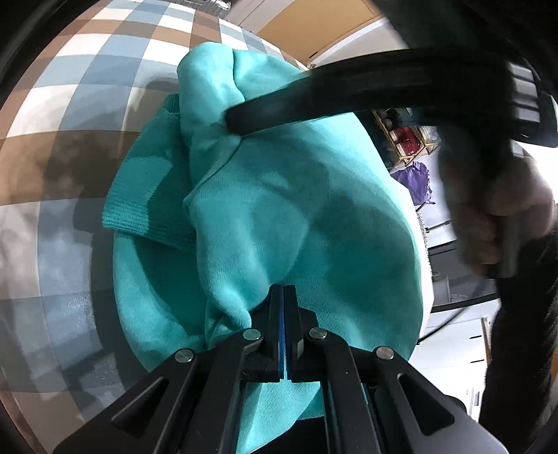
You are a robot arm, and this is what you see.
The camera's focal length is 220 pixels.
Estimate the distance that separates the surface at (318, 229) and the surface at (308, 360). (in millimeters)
Estimated: 73 mm.
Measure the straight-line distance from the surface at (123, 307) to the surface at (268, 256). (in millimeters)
About 80 mm, straight-line.
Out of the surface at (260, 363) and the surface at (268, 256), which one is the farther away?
The surface at (268, 256), by depth.
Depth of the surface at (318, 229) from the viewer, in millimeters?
Somewhere near 120 mm.
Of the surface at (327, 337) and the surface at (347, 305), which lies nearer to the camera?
It's the surface at (327, 337).
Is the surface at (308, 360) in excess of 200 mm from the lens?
no
